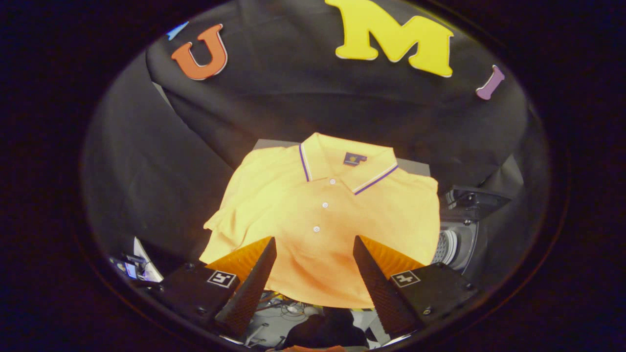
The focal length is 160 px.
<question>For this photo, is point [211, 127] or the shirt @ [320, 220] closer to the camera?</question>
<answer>the shirt @ [320, 220]</answer>
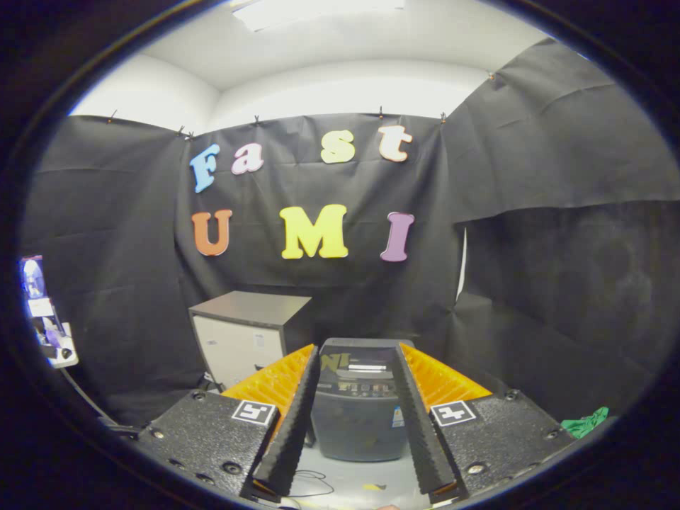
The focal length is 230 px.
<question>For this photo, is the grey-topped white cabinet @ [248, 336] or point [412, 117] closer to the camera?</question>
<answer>the grey-topped white cabinet @ [248, 336]</answer>
